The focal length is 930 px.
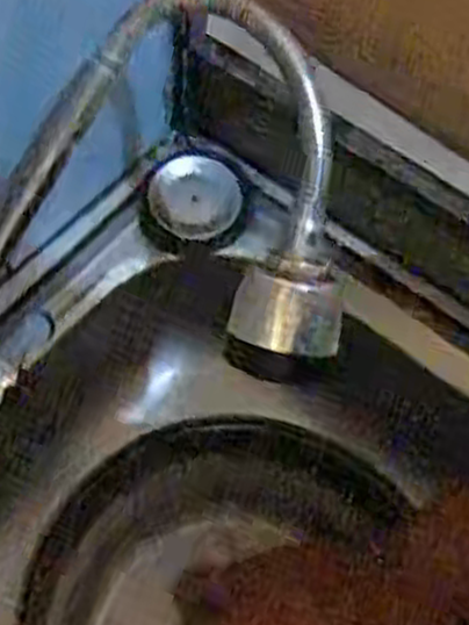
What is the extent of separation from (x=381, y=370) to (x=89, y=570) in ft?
0.711

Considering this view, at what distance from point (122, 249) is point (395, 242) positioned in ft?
0.594

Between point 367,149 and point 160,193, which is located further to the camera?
point 160,193

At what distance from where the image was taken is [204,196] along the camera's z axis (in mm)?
629

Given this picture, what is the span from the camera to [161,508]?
0.594m

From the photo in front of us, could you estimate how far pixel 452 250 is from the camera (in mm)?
575

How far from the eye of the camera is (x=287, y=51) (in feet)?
1.364

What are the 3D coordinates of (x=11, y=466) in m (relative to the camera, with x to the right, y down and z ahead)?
(-0.159, 0.108, 0.675)

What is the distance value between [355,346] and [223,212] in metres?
0.125

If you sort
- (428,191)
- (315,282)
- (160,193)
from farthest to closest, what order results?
(160,193), (428,191), (315,282)

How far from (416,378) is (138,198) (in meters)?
0.215

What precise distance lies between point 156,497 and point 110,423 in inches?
4.65

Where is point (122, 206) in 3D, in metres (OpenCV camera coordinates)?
(-0.075, -0.071, 0.621)

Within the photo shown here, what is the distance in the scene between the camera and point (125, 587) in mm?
586

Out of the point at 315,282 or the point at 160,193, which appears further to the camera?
the point at 160,193

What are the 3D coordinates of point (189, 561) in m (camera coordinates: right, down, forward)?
(-0.028, 0.151, 0.595)

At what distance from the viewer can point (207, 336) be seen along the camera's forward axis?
2.259 feet

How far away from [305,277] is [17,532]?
1.176ft

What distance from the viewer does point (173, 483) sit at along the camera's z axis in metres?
0.595

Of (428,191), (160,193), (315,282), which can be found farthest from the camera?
(160,193)

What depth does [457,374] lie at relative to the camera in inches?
23.45

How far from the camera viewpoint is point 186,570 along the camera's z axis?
1.949 feet
